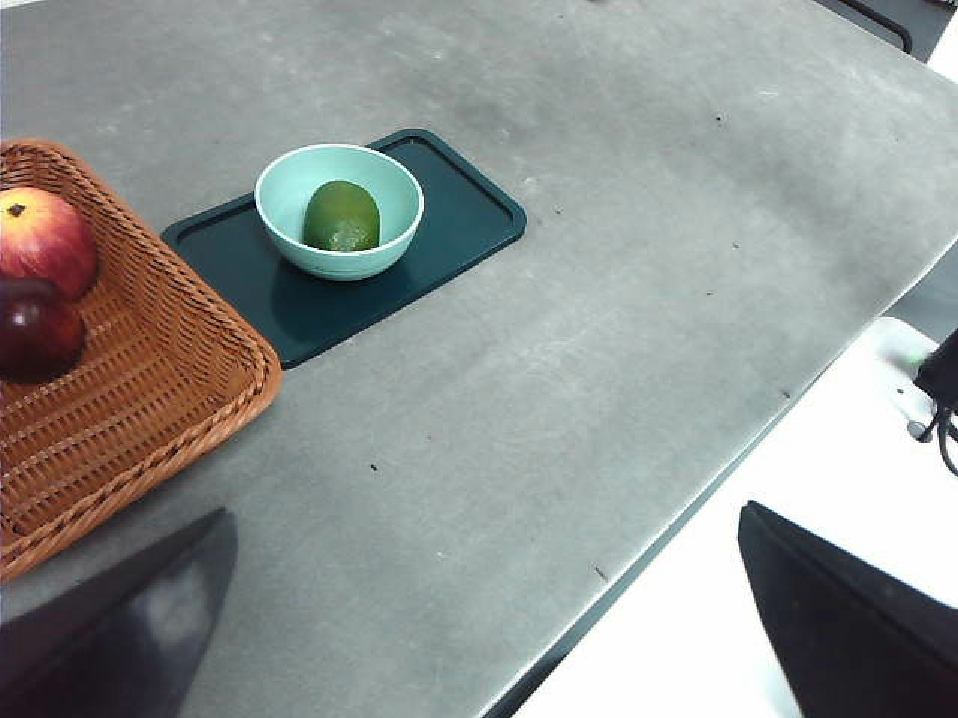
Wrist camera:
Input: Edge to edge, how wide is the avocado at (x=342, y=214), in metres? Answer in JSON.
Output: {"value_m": 0.054}
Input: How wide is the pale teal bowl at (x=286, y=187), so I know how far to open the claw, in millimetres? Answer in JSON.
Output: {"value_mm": 122}
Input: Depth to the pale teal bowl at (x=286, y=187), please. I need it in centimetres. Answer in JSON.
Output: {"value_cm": 52.4}
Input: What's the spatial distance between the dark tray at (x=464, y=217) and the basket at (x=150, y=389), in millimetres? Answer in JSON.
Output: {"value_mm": 286}
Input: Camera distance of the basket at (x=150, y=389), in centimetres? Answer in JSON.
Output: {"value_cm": 44.2}
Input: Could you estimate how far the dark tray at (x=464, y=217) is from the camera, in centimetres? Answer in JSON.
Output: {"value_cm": 59.1}
